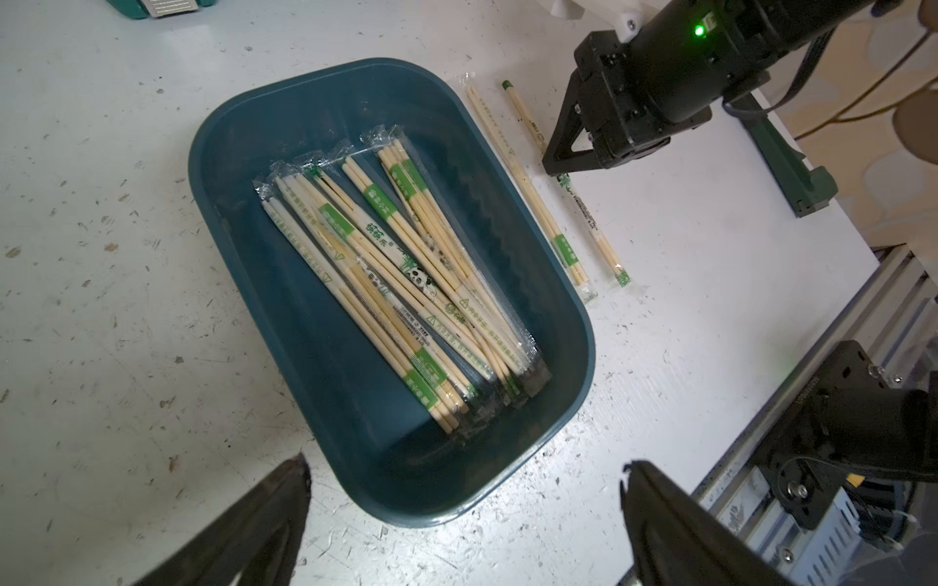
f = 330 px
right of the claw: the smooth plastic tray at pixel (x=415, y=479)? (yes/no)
No.
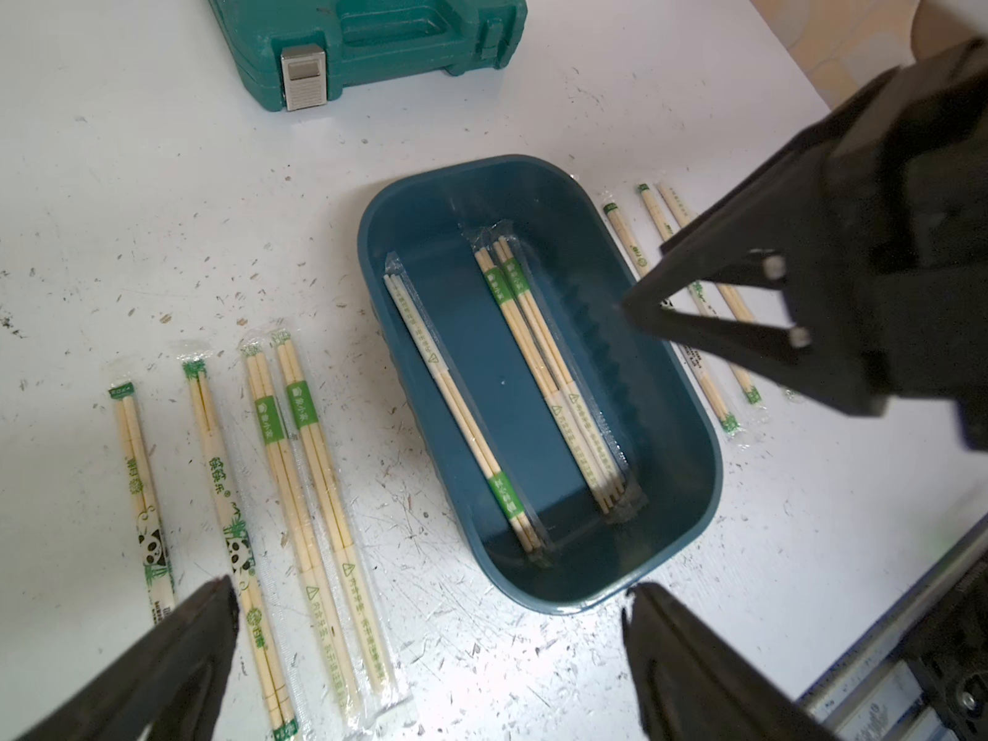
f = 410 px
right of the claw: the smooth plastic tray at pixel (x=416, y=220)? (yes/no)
No.
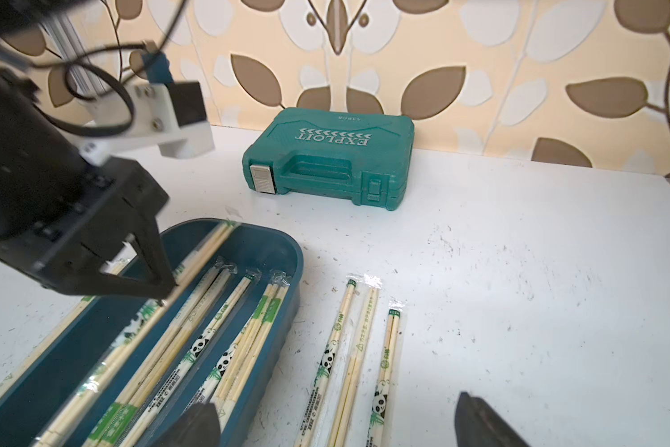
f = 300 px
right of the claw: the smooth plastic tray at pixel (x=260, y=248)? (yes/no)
No.
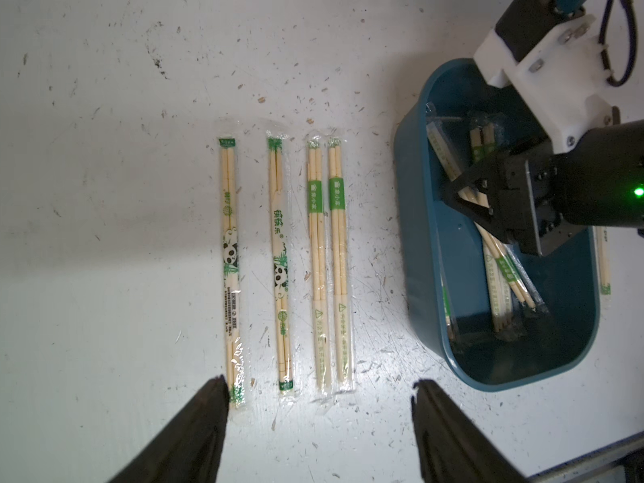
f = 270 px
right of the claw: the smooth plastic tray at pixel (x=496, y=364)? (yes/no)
Yes.
